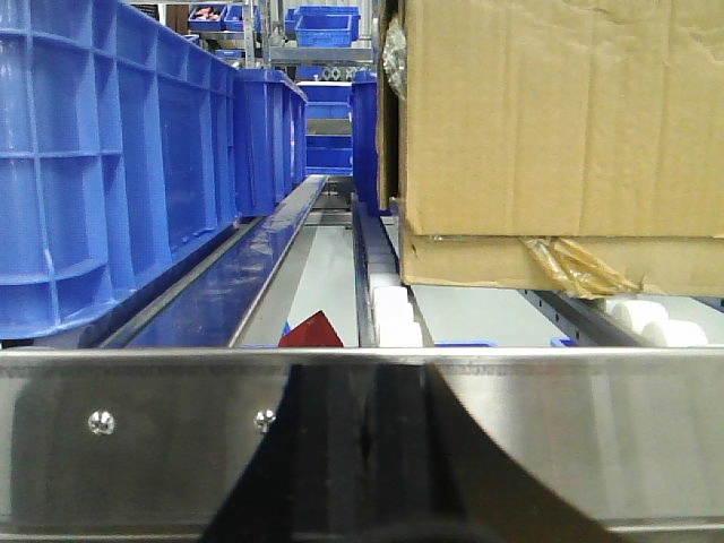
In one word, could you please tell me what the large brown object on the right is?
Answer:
Box
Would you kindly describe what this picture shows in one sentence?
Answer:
The picture shows a metal rack with rails and white rollers, holding blue plastic bins on the left and a cardboard box on the right, with more blue containers in the background.
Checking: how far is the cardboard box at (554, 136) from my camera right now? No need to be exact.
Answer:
~315 millimeters
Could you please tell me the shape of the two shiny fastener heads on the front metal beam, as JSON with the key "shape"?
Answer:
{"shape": "round"}
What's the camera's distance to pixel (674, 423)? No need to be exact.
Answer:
~212 millimeters
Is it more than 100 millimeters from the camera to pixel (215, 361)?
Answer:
yes
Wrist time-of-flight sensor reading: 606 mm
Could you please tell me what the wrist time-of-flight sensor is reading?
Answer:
It reads 606 mm.
